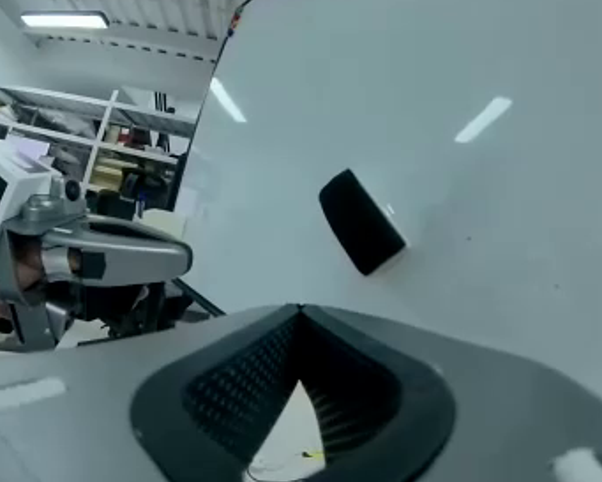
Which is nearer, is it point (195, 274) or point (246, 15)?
point (195, 274)

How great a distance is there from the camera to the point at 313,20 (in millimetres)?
411

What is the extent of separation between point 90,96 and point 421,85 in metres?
4.308

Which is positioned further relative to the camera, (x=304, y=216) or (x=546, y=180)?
(x=304, y=216)

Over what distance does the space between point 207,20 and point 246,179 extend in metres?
2.876

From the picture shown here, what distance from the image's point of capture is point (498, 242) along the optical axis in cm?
20.0

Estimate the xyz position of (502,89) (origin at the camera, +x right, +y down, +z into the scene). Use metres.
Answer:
(0.202, -0.138, 0.195)

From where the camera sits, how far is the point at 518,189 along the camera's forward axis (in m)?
0.190

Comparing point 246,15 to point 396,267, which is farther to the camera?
point 246,15

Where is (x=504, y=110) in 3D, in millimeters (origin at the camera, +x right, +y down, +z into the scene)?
(196, -114, 196)

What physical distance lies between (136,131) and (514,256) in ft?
10.373

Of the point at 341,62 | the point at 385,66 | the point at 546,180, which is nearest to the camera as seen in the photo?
the point at 546,180

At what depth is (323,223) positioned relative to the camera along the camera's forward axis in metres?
0.334

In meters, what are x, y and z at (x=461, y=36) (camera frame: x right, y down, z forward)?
(0.192, -0.227, 0.220)

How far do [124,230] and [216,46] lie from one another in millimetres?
3308

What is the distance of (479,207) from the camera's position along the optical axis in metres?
0.213

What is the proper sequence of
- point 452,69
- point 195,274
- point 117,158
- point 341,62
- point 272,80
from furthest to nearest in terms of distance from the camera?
point 117,158 → point 195,274 → point 272,80 → point 341,62 → point 452,69

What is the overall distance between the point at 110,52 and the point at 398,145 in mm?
4139

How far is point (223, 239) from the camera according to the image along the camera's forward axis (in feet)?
1.620

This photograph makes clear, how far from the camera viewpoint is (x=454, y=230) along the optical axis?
22.7 cm

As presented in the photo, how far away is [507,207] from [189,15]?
3.266 metres

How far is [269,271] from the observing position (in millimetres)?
394

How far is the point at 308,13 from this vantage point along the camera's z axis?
426 mm
